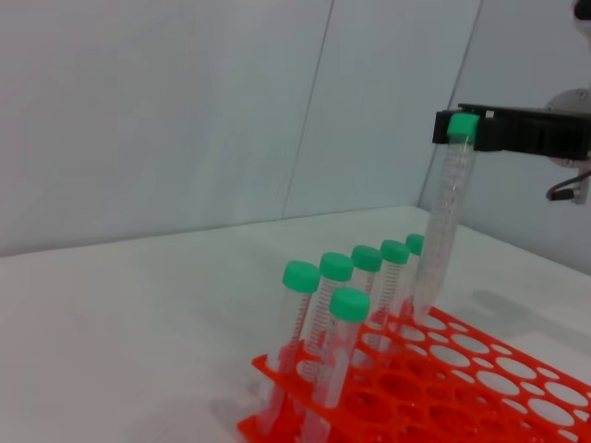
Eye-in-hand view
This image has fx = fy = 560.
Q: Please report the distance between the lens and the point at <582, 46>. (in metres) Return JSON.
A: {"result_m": 0.834}
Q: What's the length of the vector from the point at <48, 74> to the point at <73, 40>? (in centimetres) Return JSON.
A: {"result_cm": 3.5}
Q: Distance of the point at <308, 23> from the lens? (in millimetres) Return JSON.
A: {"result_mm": 655}
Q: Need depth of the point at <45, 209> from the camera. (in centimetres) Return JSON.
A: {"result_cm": 51.6}
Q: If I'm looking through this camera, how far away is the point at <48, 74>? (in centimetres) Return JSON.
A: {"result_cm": 47.0}
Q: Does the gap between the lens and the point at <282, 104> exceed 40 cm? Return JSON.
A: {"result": true}
